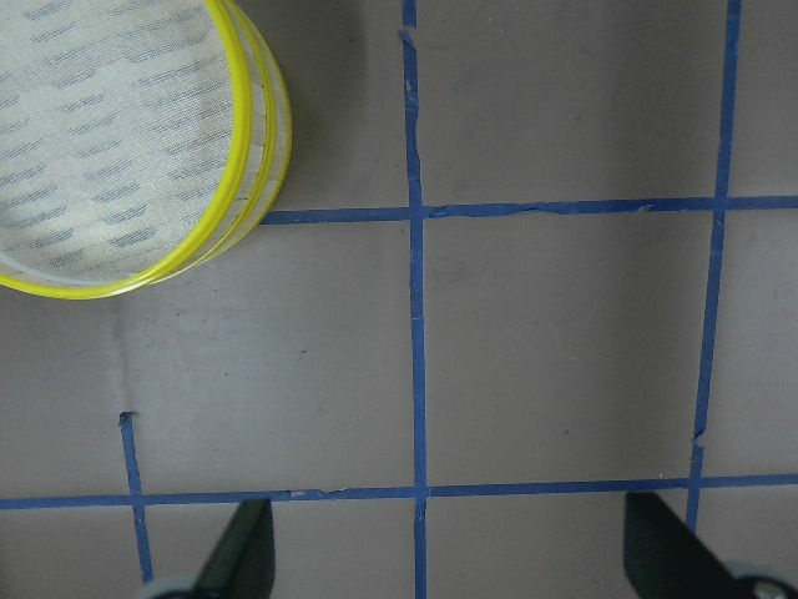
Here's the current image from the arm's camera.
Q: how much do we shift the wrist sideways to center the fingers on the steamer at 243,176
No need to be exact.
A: It's 0.11 metres to the left.
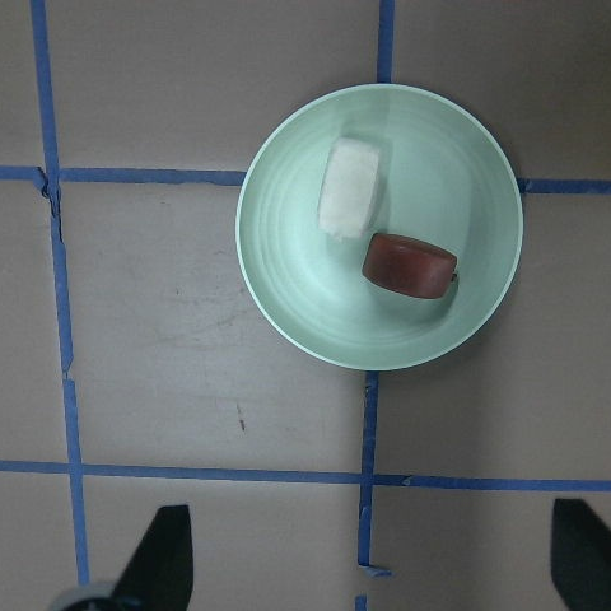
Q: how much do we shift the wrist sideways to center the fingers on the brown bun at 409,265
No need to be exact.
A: It's 0.05 metres to the right.
